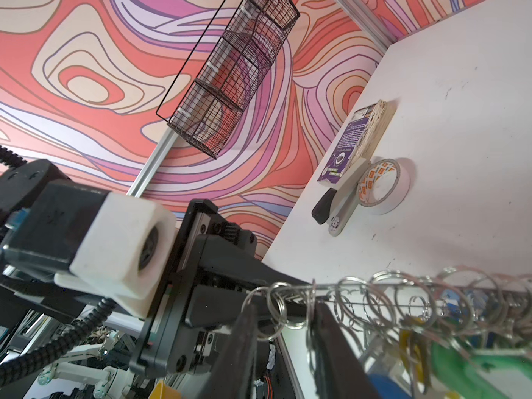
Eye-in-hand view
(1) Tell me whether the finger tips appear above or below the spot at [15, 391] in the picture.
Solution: In the picture, the finger tips are above the spot at [15, 391].
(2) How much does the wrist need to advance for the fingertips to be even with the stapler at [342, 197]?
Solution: Around 34.1 cm to go.
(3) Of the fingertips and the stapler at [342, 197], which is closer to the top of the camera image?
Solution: The stapler at [342, 197] is closer to the top edge than the fingertips.
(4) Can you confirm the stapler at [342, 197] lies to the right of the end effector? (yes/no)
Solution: yes
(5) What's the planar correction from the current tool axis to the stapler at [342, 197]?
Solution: Move the gripper 11.7 cm right and 16.8 cm down.
